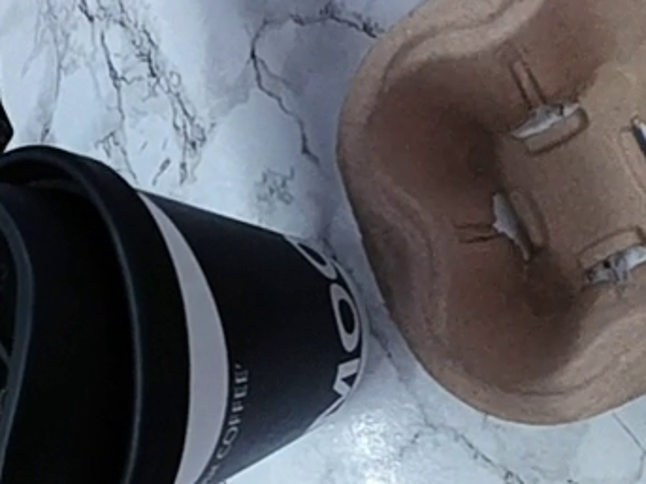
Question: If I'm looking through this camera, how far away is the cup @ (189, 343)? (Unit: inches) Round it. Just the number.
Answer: 4

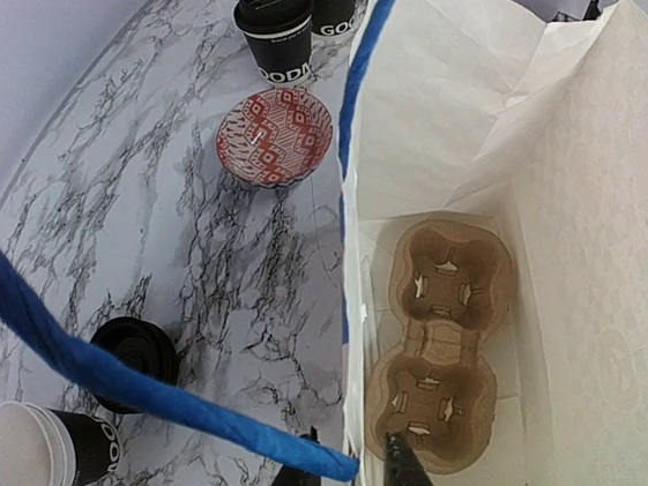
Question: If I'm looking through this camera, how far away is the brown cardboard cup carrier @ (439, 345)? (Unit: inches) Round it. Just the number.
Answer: 12

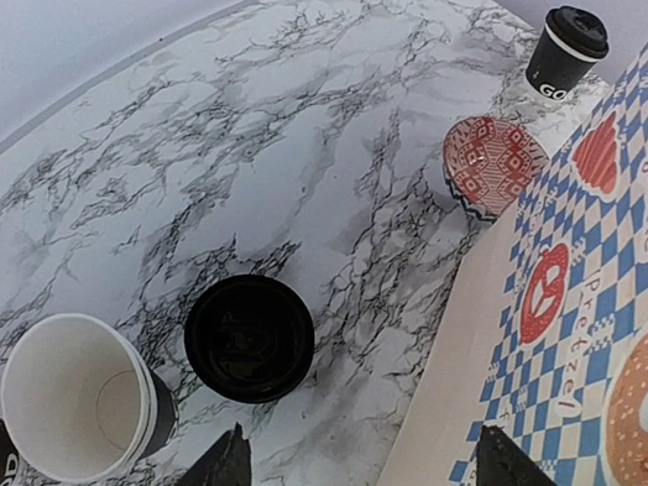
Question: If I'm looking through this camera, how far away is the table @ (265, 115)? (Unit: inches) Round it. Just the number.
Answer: 17

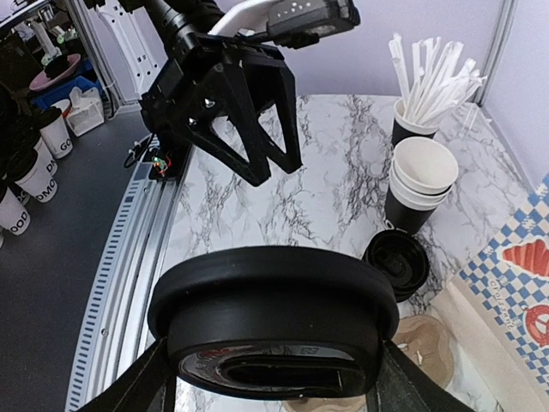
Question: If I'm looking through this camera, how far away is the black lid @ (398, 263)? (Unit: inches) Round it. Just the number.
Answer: 14

